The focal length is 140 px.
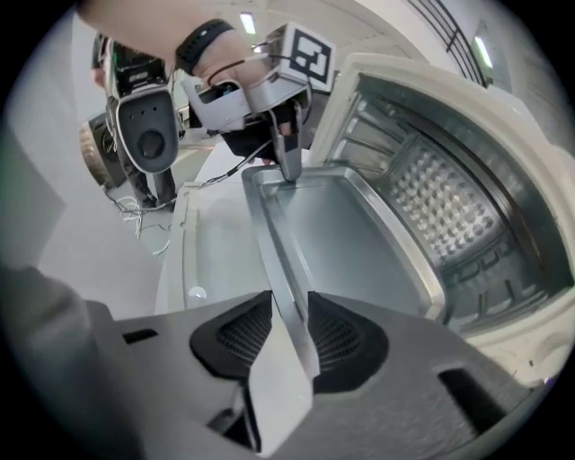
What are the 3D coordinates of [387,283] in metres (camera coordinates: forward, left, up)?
(0.138, -0.124, -0.072)

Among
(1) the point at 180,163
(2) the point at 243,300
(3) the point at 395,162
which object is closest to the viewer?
(2) the point at 243,300

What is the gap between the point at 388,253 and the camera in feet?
0.51

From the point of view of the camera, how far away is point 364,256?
15.2cm

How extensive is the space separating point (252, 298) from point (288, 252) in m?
0.07

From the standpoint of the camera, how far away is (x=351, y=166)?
232mm

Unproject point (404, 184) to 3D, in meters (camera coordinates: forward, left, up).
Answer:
(0.279, -0.303, 0.107)

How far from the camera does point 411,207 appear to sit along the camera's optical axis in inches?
10.74

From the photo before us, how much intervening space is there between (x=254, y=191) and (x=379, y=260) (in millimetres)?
181

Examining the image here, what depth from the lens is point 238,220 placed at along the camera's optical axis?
21.2cm

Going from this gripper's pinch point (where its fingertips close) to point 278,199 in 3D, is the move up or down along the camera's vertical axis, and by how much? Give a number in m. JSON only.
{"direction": "up", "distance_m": 0.089}

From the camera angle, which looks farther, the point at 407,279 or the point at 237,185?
the point at 237,185

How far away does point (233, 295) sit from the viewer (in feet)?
0.48

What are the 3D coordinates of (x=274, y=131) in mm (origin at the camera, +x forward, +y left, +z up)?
(139, 16, 110)

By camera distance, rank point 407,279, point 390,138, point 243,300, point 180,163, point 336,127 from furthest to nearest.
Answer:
point 180,163, point 390,138, point 336,127, point 407,279, point 243,300

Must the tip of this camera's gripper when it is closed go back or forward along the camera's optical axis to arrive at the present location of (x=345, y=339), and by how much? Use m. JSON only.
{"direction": "back", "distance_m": 0.049}

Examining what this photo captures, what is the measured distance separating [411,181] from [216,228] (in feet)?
1.45

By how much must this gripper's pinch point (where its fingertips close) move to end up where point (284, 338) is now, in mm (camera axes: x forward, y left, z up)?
(22, -2, -77)

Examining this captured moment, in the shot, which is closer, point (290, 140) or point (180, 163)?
point (290, 140)

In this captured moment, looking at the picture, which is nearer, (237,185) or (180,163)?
(237,185)

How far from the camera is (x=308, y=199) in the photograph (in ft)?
0.63

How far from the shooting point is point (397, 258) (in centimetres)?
15.3

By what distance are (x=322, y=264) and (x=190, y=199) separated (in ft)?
0.64

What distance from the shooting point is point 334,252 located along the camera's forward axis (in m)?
0.15

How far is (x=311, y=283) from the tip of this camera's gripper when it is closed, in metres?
0.04

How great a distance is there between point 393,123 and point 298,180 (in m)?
0.23

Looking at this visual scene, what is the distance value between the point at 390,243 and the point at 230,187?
0.30 m
